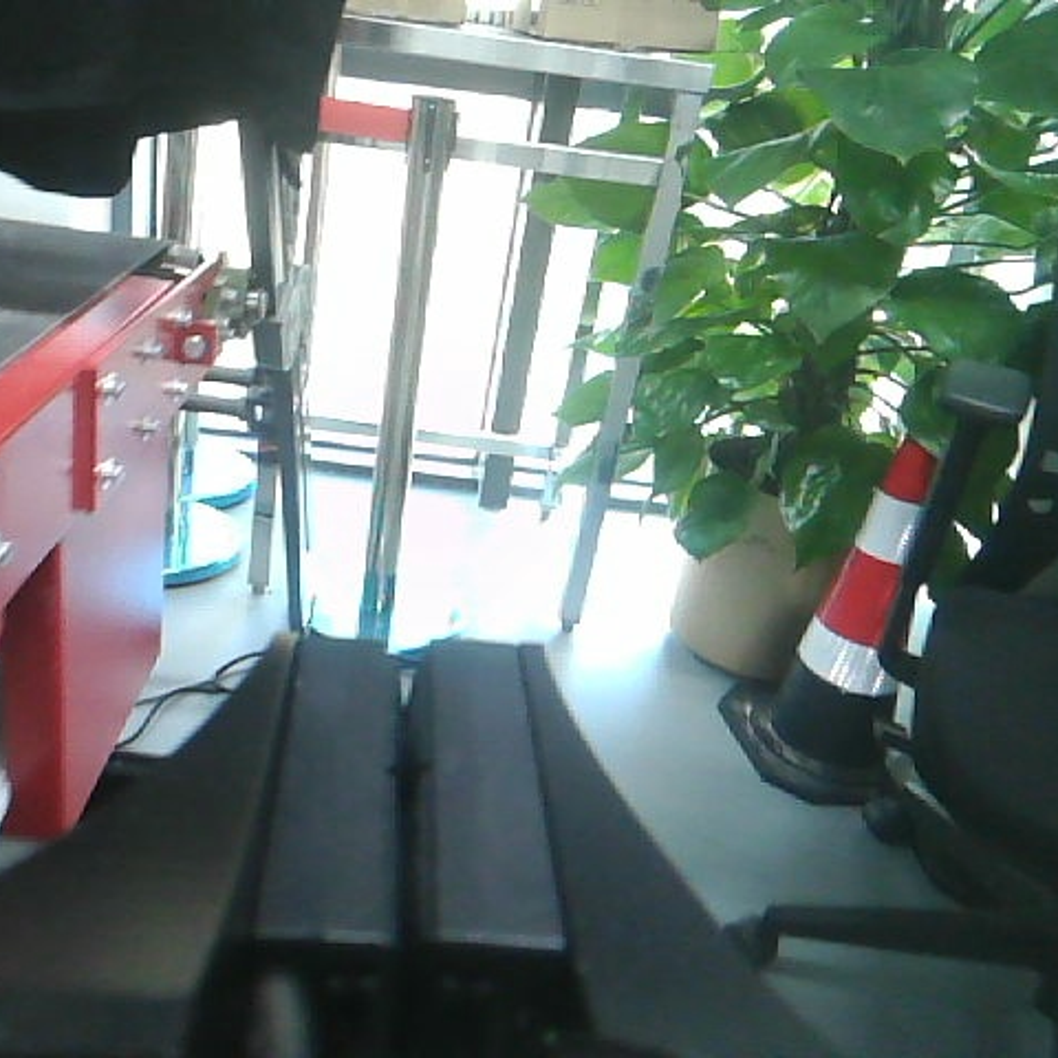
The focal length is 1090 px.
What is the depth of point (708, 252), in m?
1.719
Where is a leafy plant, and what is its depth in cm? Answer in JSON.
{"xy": [880, 170], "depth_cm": 138.4}
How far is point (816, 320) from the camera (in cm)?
141.1
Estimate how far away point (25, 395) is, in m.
0.546
